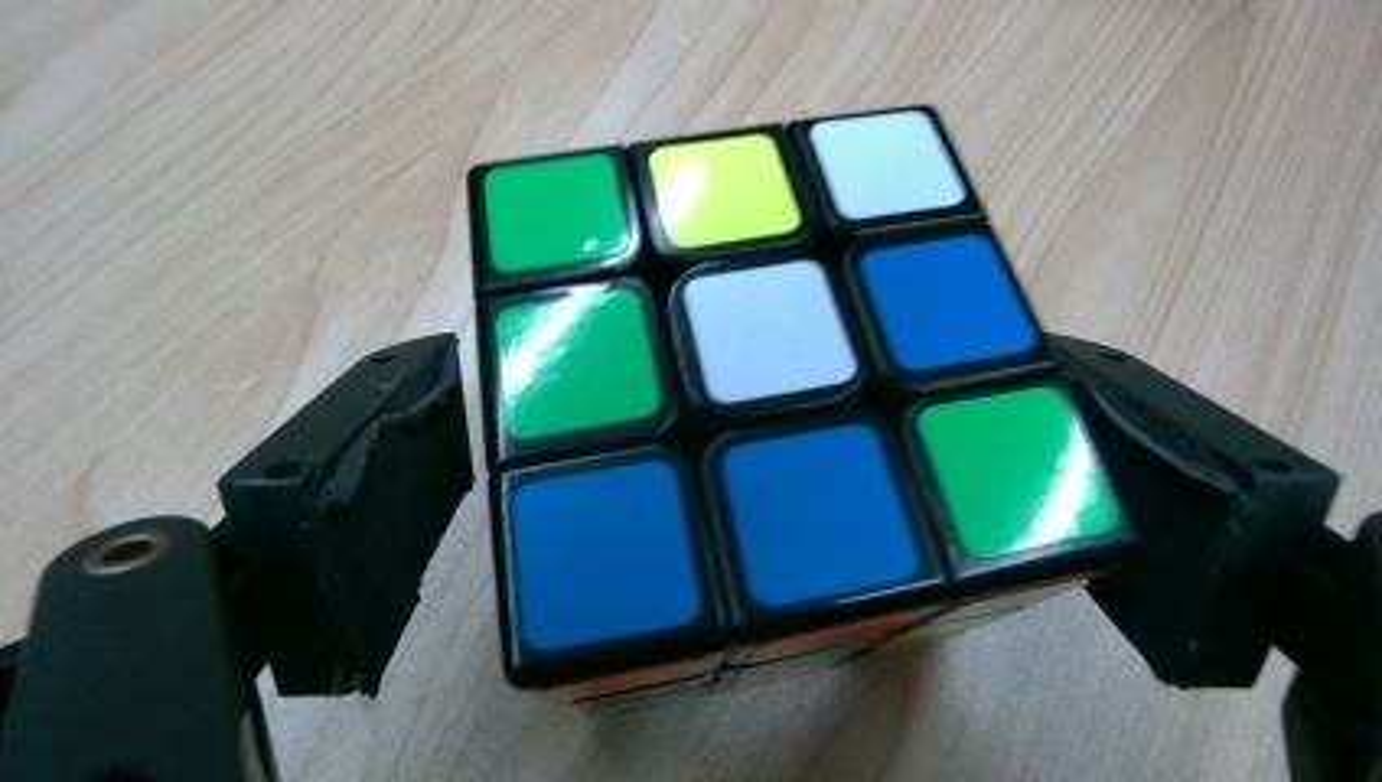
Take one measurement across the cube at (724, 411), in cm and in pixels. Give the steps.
Real size ≈ 5.8 cm
Opposite edges: (488, 443), (1057, 366)
Apparent size = sqrt((1057 - 488)^2 + (443 - 366)^2) = 574 px
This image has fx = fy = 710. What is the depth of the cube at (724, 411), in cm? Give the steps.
Depth = focal length * real size / apparent size = 710 * 5.8 / 574 = 7.2 cm
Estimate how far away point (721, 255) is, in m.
0.076
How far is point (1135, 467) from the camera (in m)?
0.074
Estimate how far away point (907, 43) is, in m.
0.171
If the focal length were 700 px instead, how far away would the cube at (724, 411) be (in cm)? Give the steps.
Depth = focal length * real size / apparent size = 700 * 5.8 / 574 = 7.1 cm
